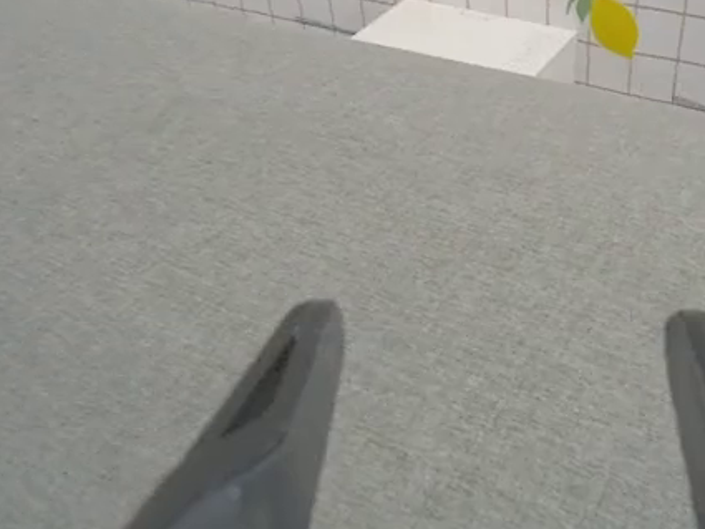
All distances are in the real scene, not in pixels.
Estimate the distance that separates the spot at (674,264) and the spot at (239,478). 19.5 cm.
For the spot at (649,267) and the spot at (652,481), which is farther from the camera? The spot at (649,267).
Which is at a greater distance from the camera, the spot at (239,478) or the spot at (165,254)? The spot at (165,254).
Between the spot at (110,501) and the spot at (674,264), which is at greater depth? The spot at (674,264).
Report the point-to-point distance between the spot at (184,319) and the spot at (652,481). 13.8 cm.
